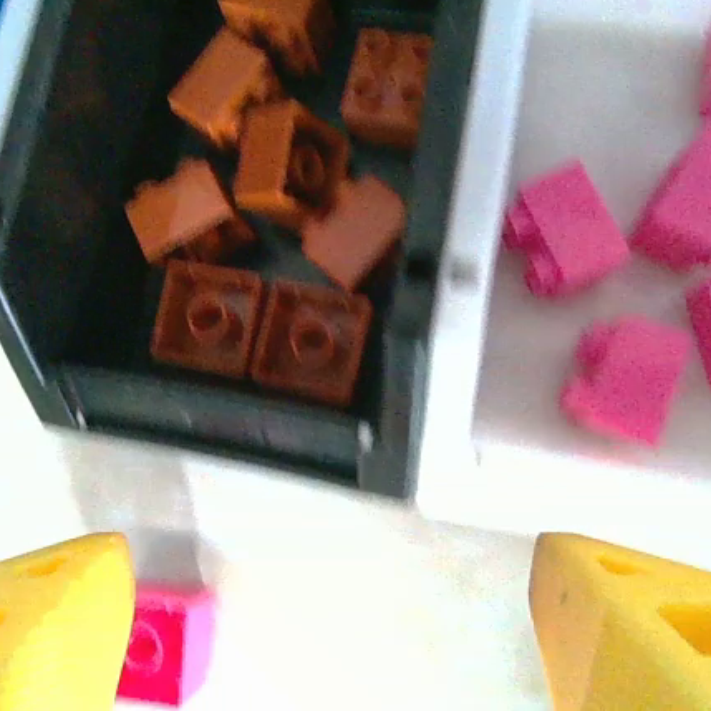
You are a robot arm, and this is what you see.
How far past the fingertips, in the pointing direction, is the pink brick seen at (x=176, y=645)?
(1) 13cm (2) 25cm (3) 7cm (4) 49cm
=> 3
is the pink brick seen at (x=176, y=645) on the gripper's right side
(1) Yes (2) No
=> 2
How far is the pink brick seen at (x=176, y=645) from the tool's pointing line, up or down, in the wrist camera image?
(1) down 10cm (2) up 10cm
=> 1
